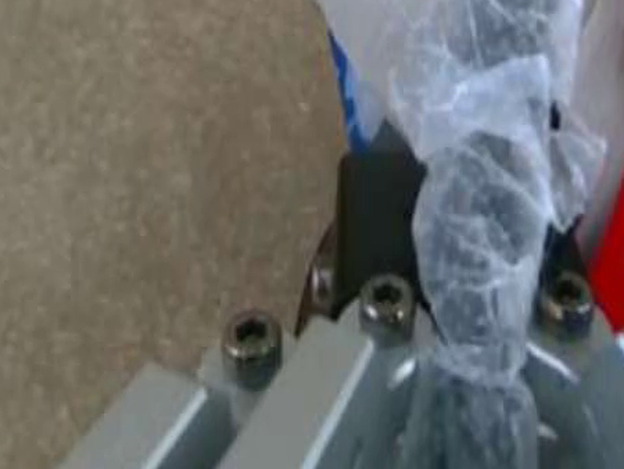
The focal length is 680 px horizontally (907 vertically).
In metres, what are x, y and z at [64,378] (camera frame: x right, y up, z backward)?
(-0.123, -0.053, -0.357)

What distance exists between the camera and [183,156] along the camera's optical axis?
39.4 cm

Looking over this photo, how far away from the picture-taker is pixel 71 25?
0.398m

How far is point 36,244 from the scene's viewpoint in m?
0.367

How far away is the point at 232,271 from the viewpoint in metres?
0.385

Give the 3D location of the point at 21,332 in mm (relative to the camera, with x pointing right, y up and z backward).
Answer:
(-144, -36, -357)

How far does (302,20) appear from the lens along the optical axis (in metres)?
0.429

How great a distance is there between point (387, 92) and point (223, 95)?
0.294 metres

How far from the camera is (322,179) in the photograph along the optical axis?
0.408m

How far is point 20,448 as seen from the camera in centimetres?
34.6

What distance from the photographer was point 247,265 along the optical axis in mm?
387

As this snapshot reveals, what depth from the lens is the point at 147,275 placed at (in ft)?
1.232

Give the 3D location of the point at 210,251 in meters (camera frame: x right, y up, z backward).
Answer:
(-0.055, -0.006, -0.385)
